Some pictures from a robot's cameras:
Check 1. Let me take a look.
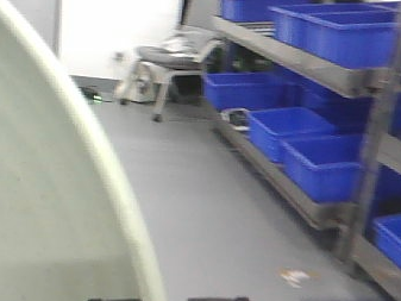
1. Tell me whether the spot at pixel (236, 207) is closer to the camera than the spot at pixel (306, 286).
no
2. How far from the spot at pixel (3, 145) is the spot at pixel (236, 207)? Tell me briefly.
8.9 ft
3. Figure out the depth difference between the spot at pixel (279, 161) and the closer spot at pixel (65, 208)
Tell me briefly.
Around 9.0 ft, I think.
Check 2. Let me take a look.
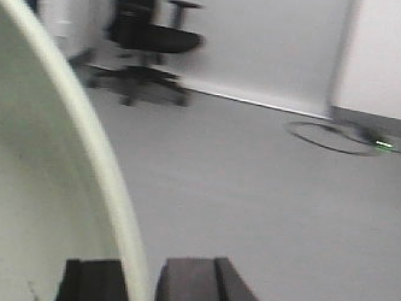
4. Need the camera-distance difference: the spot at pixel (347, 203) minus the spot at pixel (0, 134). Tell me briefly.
Around 8.3 ft deeper.
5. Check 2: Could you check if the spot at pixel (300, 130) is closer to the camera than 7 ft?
no
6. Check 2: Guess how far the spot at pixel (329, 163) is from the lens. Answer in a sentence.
The camera is 10.3 ft from the spot at pixel (329, 163).
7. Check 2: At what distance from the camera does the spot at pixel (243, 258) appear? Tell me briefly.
Maybe 6.8 ft.
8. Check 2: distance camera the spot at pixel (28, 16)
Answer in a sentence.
That's 0.4 ft.
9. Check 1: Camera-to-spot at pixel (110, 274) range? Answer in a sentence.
The spot at pixel (110, 274) sits about 0.4 ft away.
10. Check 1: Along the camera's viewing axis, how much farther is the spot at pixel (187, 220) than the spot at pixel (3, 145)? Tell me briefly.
Around 8.0 ft, I think.
